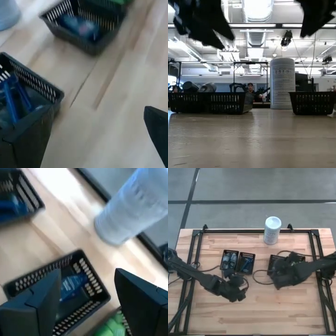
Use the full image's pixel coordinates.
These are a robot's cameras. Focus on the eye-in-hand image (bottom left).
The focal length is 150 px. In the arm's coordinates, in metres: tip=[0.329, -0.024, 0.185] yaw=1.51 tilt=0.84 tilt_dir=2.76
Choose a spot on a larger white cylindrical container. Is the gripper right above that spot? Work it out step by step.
Larger white cylindrical container: at (147, 200)
Where the gripper would land: (46, 304)
Offset right in the picture ≈ 0.139 m
Offset up in the picture ≈ 0.167 m
Picture right, in the arm's axes = (cos(yaw), sin(yaw)) = (cos(1.51), sin(1.51)) = (0.061, 0.998)
Picture up, in the arm's axes = (-sin(yaw), cos(yaw)) = (-0.998, 0.061)
Move = offset right · picture right + offset up · picture up = 0.139 · (0.061, 0.998) + 0.167 · (-0.998, 0.061) = (-0.158, 0.149) m
Goal = tip + move = (0.329, -0.024) + (-0.158, 0.149) = (0.171, 0.125) m
Distance to move = √((-0.158)² + 0.149²) = 0.217 m
Lined up (within 0.02 m)? 0.217 ≥ 0.02, so no
